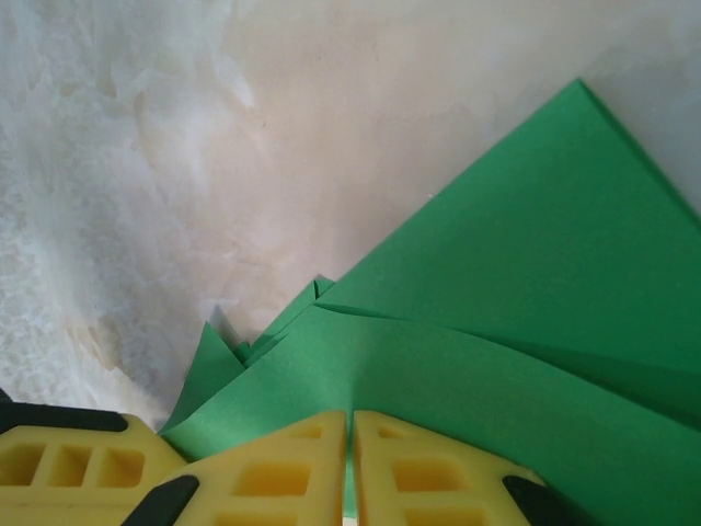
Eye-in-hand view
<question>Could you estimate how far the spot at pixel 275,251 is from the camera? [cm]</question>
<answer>10.1 cm</answer>
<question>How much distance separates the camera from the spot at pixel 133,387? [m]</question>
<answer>0.178 m</answer>
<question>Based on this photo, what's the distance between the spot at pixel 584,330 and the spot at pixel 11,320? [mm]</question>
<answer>379 mm</answer>
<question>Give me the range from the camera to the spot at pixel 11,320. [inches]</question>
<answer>12.3 in</answer>
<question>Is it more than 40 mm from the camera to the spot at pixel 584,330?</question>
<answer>yes</answer>
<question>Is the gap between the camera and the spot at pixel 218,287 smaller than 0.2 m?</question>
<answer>yes</answer>
